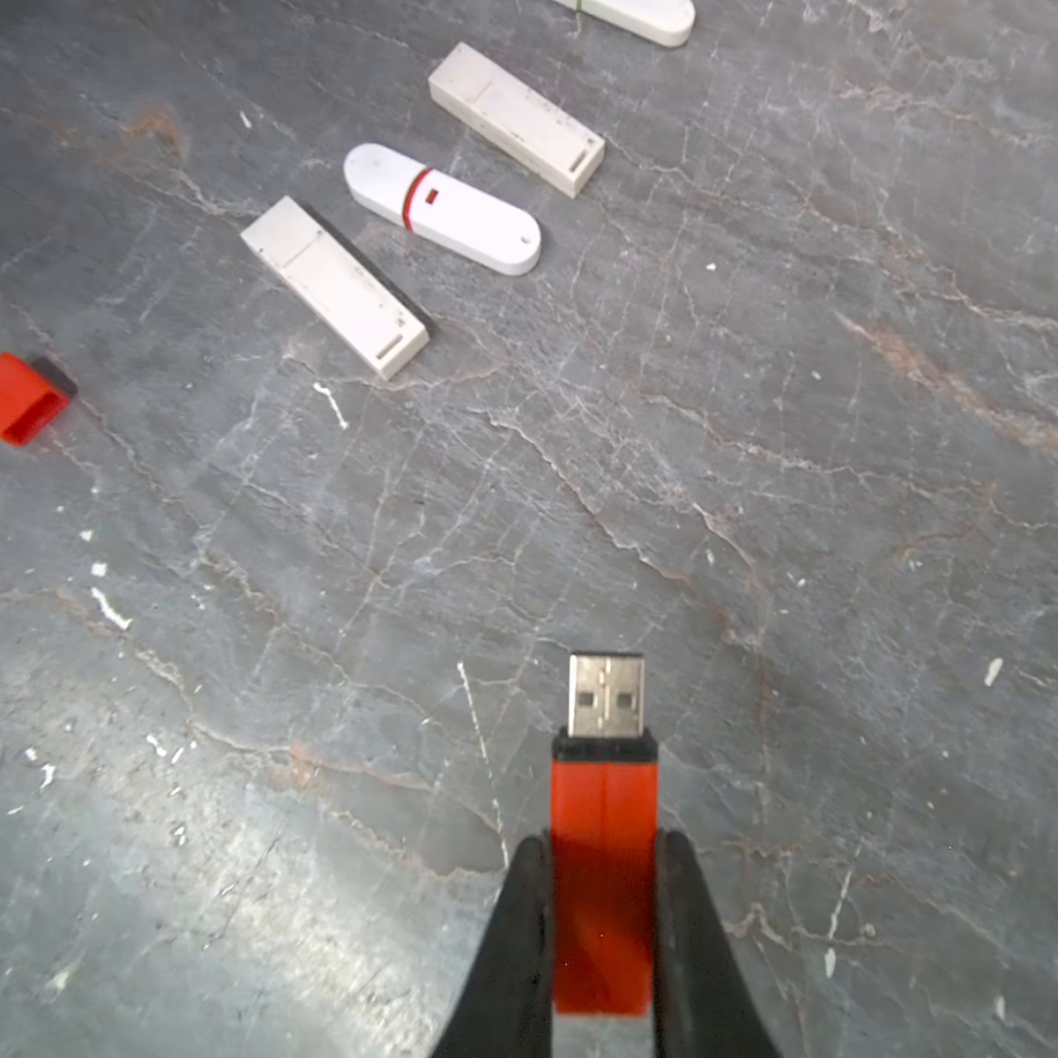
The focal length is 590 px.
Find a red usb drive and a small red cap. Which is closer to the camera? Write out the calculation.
Red usb drive: at (602, 747), depth ≈ 8.8 cm
Small red cap: at (14, 402), depth ≈ 15.3 cm
Compare the depths: 8.8 < 15.3
Closer: red usb drive
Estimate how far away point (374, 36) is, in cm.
19.4
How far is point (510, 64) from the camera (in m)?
0.198
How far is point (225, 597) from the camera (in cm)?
15.6
